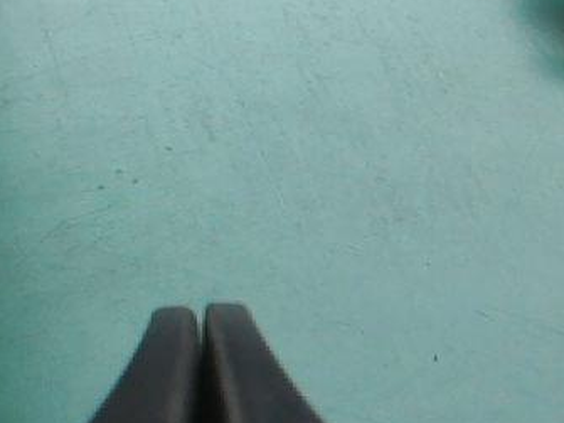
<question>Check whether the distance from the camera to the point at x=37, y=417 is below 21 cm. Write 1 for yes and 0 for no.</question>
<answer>0</answer>
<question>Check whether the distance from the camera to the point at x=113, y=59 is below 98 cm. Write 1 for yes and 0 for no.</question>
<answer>1</answer>
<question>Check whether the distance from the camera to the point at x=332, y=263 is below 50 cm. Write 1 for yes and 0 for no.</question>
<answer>1</answer>
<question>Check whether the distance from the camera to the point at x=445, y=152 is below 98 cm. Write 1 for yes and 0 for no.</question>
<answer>1</answer>
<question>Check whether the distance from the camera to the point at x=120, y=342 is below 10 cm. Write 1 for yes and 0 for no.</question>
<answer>0</answer>
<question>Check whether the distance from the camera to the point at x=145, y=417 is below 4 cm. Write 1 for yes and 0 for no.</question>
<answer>0</answer>
